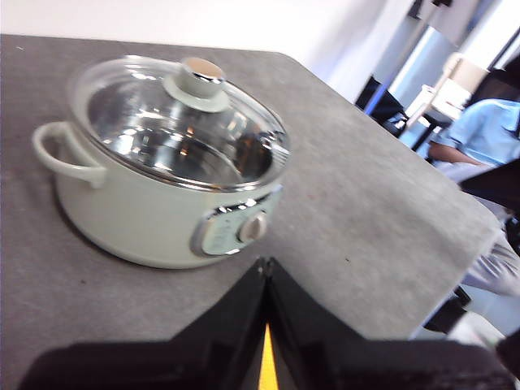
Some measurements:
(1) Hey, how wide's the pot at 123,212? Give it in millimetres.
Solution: It measures about 230 mm.
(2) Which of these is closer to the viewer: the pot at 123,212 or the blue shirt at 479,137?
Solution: The pot is closest.
